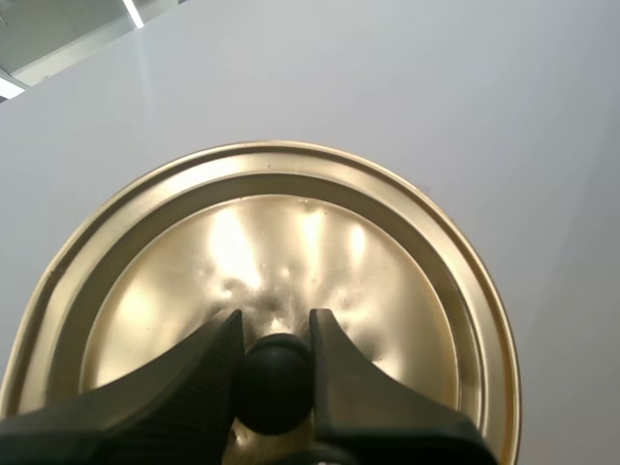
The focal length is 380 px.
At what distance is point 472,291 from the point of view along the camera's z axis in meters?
0.136

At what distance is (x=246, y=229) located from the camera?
144 millimetres

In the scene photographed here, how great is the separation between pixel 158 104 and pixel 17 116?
14.4cm

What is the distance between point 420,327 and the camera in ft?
0.463

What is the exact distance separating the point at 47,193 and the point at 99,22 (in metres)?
0.289

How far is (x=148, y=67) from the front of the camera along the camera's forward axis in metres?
0.412

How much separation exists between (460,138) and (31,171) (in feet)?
1.502

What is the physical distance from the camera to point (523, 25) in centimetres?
44.3

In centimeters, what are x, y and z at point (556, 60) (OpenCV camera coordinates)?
(28.2, -19.5, 43.7)

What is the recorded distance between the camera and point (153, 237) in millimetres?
142

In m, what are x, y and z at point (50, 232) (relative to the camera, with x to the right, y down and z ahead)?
(-0.268, 0.006, 0.379)

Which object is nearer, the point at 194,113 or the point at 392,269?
the point at 392,269

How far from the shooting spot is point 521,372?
45.8 cm

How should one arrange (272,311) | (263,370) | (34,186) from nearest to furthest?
(263,370), (272,311), (34,186)

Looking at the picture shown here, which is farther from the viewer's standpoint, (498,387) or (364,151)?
(364,151)

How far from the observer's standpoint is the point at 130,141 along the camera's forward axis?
0.398 meters

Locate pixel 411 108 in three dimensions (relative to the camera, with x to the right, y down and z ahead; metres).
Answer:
(0.108, -0.133, 0.423)

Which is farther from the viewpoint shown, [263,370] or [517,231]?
[517,231]

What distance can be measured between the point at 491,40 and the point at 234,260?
1.458 feet

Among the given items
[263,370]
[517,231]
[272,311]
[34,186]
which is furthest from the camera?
[517,231]

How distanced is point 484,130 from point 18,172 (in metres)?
0.499

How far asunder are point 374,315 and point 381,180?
5.0cm

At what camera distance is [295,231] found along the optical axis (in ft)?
0.474
